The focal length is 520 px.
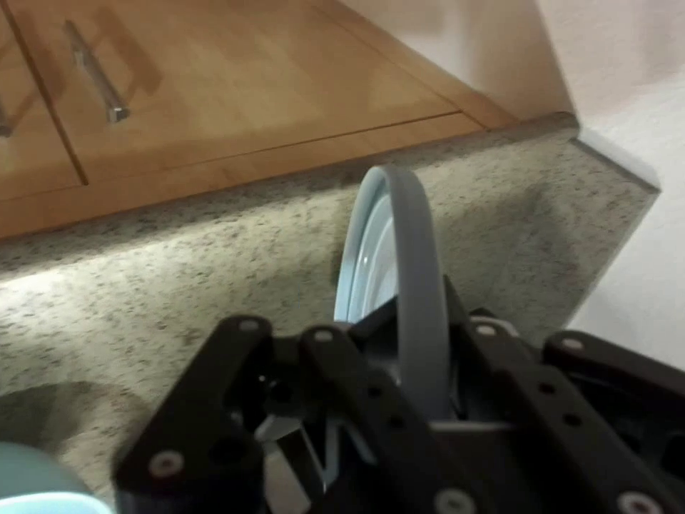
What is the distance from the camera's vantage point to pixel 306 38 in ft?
2.21

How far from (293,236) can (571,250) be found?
1.085ft

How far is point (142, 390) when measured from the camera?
0.42m

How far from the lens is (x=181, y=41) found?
617 millimetres

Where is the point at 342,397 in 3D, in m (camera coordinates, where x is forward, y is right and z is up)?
(0.100, 0.000, -0.027)

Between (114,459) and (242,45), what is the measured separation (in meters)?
0.48

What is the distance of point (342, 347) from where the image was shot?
0.391 feet

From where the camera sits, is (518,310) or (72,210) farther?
(518,310)

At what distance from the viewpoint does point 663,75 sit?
468mm

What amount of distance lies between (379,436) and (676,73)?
19.86 inches

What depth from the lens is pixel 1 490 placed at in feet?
0.94

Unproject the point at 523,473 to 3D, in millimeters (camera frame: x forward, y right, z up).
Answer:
(87, 30, -36)

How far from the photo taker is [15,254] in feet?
0.96

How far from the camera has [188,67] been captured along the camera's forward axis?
573 millimetres

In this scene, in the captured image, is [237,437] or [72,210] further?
[72,210]

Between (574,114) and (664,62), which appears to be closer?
(664,62)

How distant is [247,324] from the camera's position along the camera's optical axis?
126mm

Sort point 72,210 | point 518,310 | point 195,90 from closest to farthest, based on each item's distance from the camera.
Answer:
point 72,210
point 195,90
point 518,310

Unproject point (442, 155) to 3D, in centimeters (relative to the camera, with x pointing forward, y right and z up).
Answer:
(45.4, 8.6, 8.7)

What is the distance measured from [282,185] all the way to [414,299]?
0.865 ft

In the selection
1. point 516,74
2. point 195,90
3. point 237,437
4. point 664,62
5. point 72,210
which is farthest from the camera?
point 516,74

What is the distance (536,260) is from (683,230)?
0.15 metres

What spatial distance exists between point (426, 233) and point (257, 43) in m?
0.57
